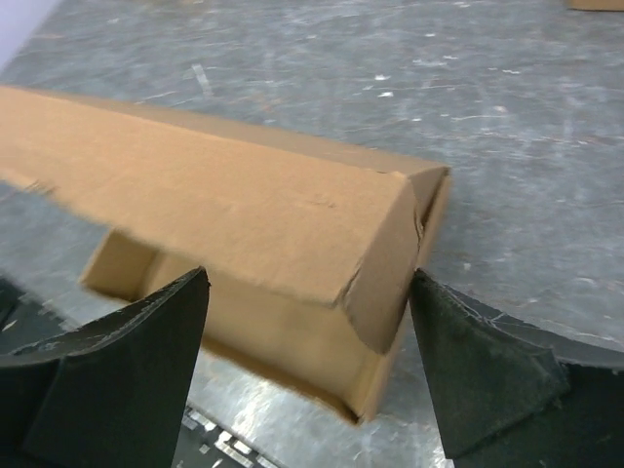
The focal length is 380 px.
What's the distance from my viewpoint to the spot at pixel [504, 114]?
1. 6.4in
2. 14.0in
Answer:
2
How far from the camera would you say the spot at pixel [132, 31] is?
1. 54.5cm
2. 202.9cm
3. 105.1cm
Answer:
1
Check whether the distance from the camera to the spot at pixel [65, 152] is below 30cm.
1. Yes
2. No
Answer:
1
